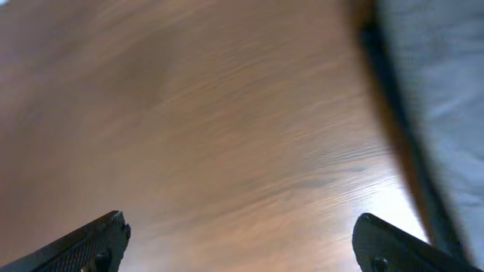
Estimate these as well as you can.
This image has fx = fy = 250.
### How much does the wrist need to advance for the fingertips to be even with the grey garment @ (446,83)? (Unit: mm) No need to be exact.
approx. 191 mm

### For the grey garment @ (446,83), what's the left/right correction for the gripper? (Unit: mm) No need to be exact.
right 222 mm

### Relative to the claw's center line in the wrist camera, how far up or down is the grey garment @ (446,83)? (Unit: mm) No need to be exact.
up 13 mm

